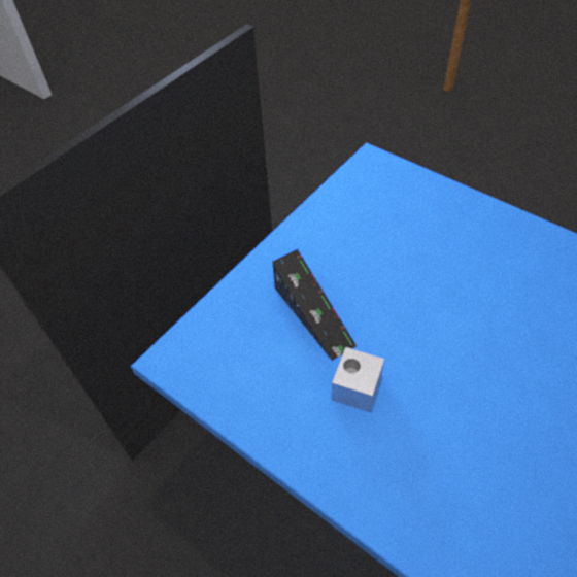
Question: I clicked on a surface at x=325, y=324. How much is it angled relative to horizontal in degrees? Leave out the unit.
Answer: 23

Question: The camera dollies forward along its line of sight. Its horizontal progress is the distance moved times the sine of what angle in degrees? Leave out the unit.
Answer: 38

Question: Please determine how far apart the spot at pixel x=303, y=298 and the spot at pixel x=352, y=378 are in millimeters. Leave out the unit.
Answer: 179

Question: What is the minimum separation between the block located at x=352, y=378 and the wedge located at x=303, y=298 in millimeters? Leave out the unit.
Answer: 18

